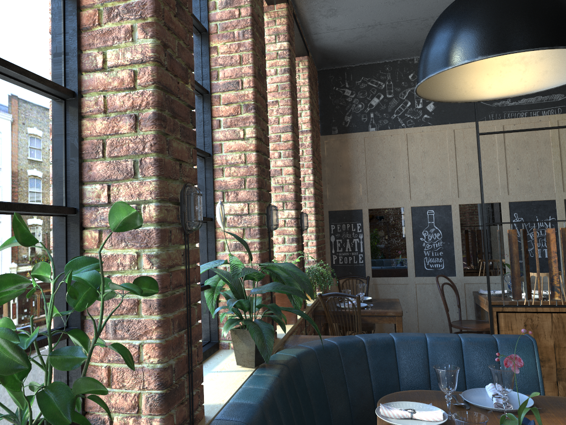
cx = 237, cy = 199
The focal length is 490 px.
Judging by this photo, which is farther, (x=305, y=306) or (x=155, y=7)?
(x=305, y=306)

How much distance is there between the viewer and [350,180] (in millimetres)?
5569

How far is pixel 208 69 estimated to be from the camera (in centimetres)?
263

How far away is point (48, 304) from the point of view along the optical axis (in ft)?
3.59

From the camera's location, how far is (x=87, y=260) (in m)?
1.00

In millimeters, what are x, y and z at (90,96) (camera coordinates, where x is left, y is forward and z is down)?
(434, 1448, -307)

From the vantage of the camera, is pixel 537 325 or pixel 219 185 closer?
pixel 219 185

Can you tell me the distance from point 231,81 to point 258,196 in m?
0.64

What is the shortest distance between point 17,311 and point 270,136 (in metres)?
2.80

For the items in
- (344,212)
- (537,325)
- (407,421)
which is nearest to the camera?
(407,421)

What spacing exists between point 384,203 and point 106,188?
452cm

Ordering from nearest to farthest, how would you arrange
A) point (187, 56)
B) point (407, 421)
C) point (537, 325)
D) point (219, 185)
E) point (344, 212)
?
point (187, 56) → point (407, 421) → point (219, 185) → point (537, 325) → point (344, 212)

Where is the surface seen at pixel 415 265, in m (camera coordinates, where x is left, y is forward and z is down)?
(-1.96, 5.32, 0.72)

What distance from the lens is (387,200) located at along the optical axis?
5.44 metres

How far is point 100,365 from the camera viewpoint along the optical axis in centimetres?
138

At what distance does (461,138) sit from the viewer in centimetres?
527

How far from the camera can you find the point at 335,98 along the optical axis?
569 centimetres

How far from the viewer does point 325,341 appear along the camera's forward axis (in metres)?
2.61

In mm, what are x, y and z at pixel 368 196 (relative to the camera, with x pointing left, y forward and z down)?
(-1493, 5500, -42)

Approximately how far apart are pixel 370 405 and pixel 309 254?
2380mm

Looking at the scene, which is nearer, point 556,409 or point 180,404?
point 180,404

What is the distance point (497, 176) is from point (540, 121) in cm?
70

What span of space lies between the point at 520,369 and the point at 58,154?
2.42 meters
